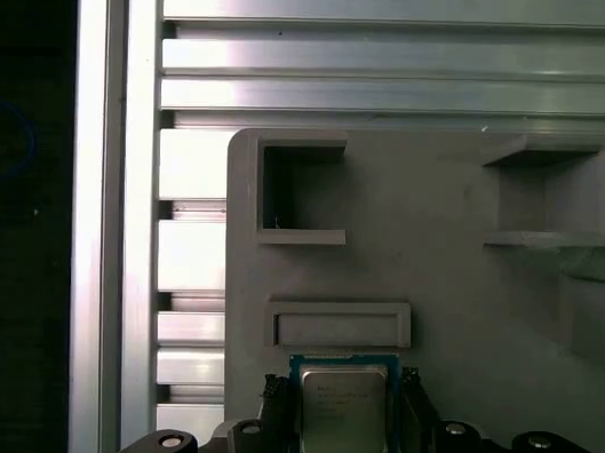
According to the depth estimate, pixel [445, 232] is 7.4 inches from the camera.
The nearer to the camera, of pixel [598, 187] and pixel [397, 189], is pixel [598, 187].
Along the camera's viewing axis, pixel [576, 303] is 7.0 inches out.
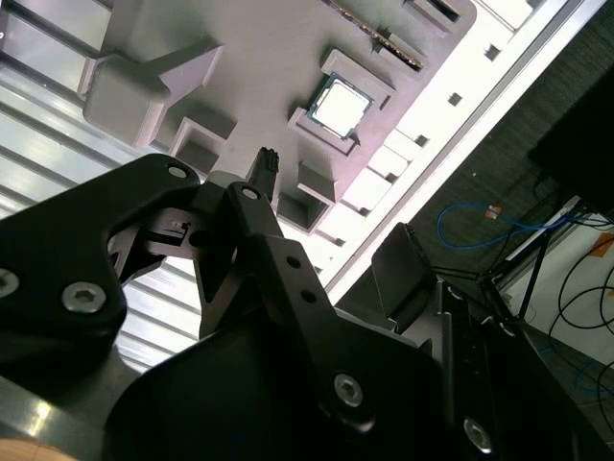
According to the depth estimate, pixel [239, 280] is 3.7 inches from the camera.
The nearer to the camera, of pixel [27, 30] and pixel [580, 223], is pixel [27, 30].
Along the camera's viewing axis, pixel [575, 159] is 41.3 inches out.
